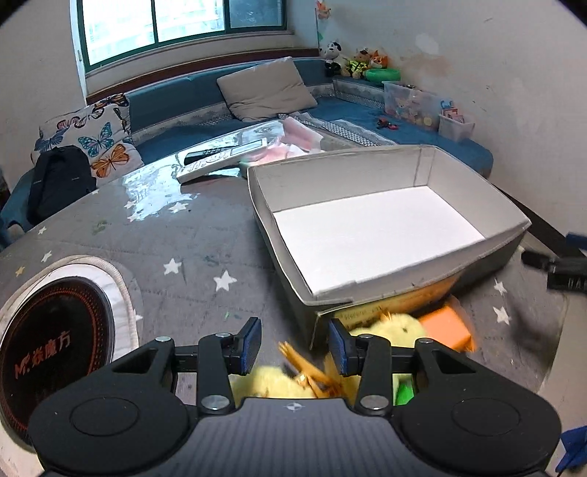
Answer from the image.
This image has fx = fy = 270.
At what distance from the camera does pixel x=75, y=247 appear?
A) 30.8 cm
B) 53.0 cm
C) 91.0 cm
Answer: A) 30.8 cm
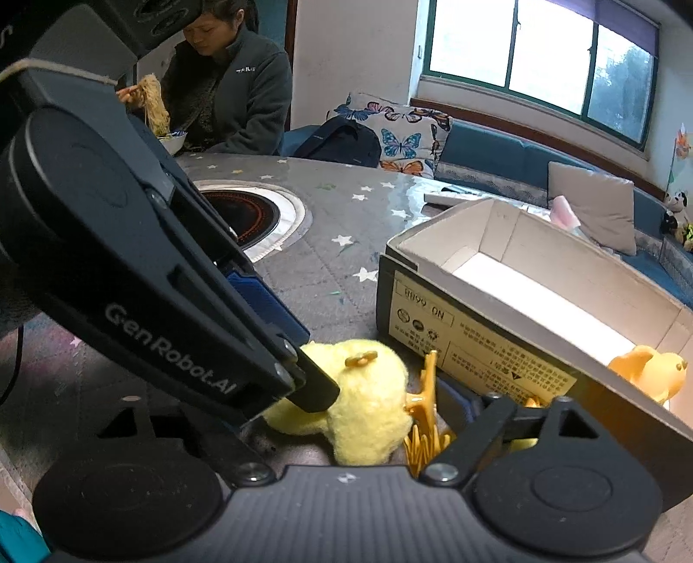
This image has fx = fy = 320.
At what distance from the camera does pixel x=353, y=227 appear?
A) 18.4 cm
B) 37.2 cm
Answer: B) 37.2 cm
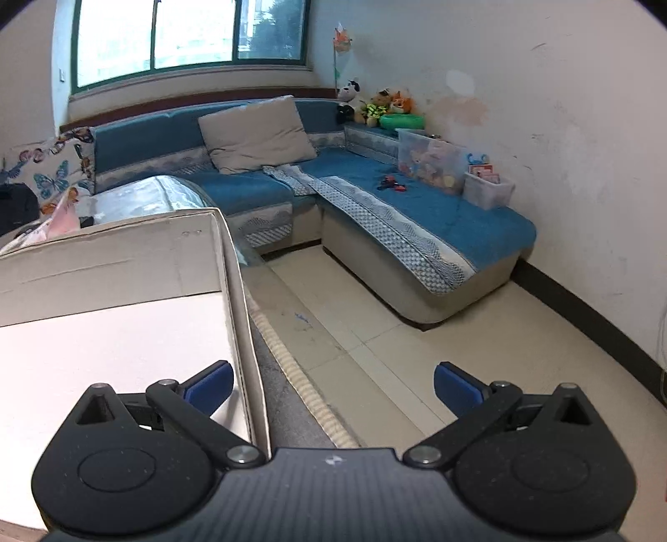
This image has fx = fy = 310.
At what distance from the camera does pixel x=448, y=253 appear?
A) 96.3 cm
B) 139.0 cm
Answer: A) 96.3 cm
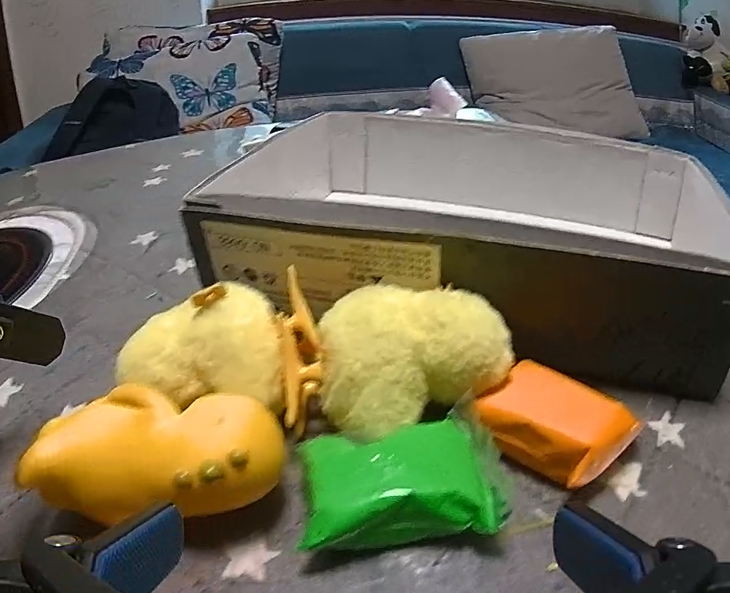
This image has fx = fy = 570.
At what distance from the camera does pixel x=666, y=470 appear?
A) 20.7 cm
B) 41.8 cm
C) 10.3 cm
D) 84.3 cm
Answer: A) 20.7 cm
